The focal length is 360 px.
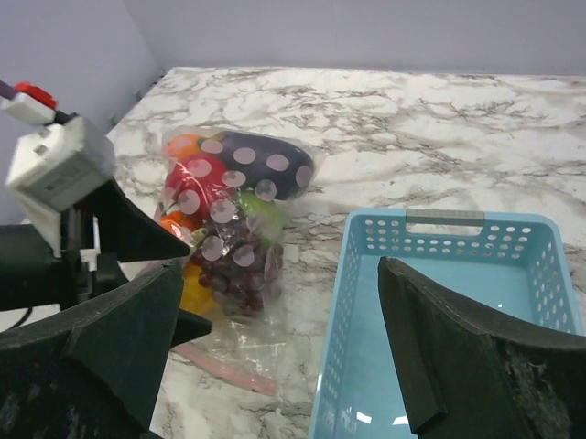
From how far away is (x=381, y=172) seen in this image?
1.816ft

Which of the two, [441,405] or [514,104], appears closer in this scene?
[441,405]

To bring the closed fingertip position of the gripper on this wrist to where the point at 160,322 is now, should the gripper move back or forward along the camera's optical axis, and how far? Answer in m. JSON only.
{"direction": "back", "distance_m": 0.025}

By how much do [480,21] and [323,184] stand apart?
37.8 centimetres

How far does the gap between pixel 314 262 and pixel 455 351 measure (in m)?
0.40

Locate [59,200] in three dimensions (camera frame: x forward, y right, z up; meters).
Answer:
(0.191, -0.127, 0.011)

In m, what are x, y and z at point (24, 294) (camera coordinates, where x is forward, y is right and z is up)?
(0.218, -0.167, -0.044)

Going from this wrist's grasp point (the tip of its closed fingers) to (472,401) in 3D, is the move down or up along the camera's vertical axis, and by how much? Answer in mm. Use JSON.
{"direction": "down", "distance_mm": 17}

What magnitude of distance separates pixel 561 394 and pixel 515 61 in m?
0.72

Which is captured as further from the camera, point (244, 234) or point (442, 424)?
point (244, 234)

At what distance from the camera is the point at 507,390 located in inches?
2.38

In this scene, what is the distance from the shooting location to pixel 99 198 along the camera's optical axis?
28.1 cm

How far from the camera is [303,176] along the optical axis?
435 mm

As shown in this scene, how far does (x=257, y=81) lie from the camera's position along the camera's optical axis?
794mm

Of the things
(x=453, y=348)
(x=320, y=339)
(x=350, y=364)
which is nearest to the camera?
(x=453, y=348)

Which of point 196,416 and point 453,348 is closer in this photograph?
point 453,348

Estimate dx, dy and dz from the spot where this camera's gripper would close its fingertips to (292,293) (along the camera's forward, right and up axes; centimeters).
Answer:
(31.4, 0.2, -7.2)

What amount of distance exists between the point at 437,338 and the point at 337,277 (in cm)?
27.8

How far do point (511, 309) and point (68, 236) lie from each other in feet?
1.38

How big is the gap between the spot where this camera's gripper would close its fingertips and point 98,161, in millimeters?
118

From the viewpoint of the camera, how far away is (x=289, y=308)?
45.1 centimetres

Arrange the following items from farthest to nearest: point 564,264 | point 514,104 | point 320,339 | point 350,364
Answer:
point 514,104
point 320,339
point 350,364
point 564,264

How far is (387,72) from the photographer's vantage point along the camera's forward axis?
70.7 centimetres

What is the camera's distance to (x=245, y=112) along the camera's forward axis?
734 mm

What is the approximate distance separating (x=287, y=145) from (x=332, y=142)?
19.5 centimetres

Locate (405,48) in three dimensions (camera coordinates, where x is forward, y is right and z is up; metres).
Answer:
(0.673, 0.207, 0.328)

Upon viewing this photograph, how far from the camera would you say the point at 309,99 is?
711 millimetres
